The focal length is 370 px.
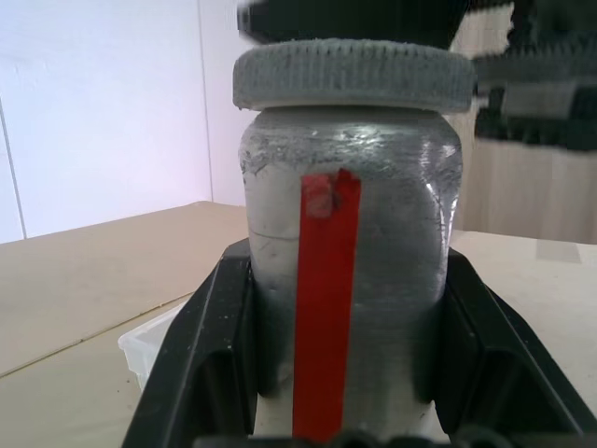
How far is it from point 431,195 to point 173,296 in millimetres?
348

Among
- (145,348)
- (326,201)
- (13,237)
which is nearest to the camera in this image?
(326,201)

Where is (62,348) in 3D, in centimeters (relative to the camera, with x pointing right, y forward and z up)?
(-17.9, 27.2, -9.3)

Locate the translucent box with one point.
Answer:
(153, 341)

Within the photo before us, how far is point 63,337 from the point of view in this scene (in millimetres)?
286

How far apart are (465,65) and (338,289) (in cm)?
4.4

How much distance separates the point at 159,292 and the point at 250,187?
343 mm

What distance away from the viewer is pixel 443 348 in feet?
0.23

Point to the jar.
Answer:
(355, 281)

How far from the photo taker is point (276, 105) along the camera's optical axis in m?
0.06

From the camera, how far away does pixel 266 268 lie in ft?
0.22

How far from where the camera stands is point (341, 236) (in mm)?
61

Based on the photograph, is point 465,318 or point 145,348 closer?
point 465,318

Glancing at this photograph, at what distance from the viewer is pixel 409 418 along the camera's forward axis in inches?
2.85

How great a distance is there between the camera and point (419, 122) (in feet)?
0.20

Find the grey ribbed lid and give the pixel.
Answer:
(352, 76)

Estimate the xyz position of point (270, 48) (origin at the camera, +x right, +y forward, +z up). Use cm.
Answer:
(-0.5, 6.0, 2.9)

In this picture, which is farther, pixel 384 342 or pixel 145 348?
pixel 145 348

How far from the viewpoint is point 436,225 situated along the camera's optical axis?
6.3 centimetres
